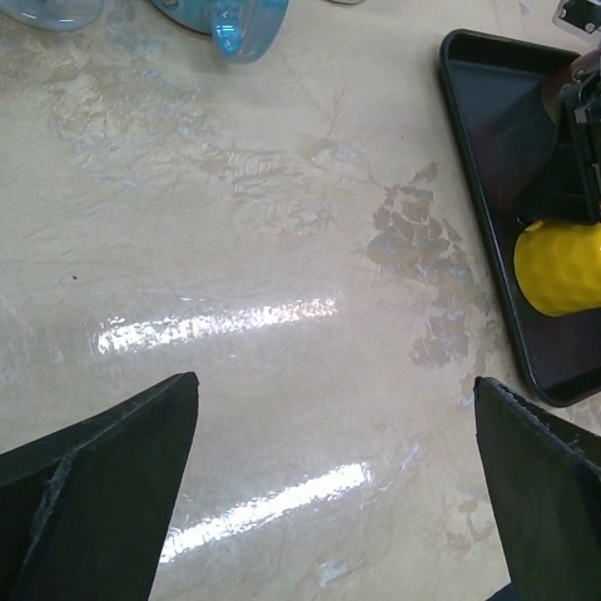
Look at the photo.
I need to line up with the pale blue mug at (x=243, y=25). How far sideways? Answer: 5.6cm left or so.
